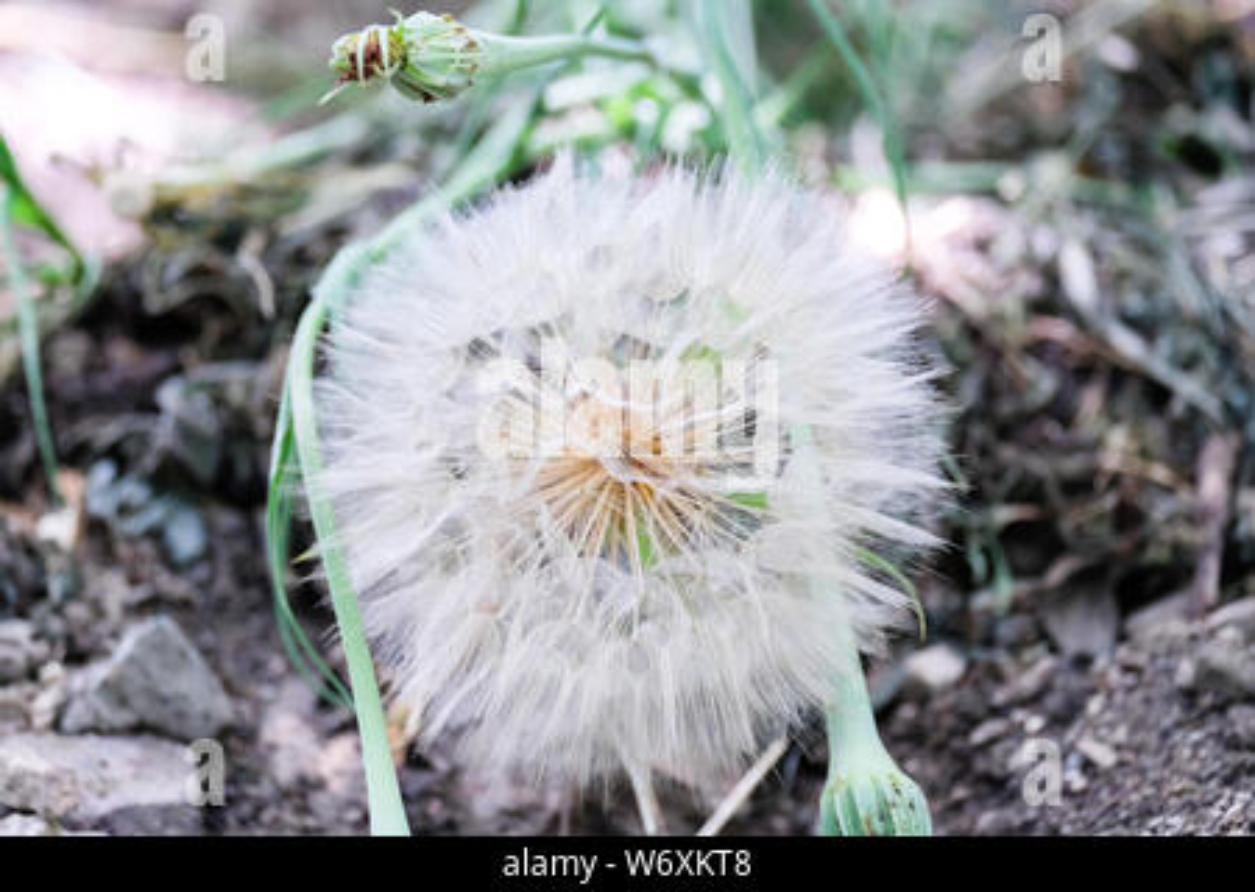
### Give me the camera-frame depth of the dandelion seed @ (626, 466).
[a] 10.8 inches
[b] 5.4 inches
a

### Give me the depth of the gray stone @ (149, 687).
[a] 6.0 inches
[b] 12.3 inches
b

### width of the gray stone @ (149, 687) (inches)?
0.8 inches

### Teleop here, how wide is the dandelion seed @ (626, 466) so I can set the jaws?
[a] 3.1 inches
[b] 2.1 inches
a

